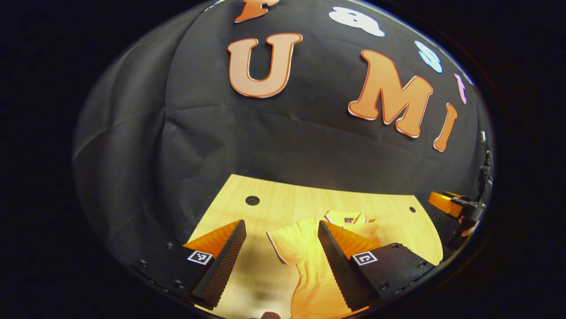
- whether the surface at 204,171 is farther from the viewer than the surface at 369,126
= Yes
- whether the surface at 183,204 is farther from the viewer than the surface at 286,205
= Yes
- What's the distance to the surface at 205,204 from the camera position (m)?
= 0.665
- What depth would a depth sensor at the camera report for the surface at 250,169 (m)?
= 0.658
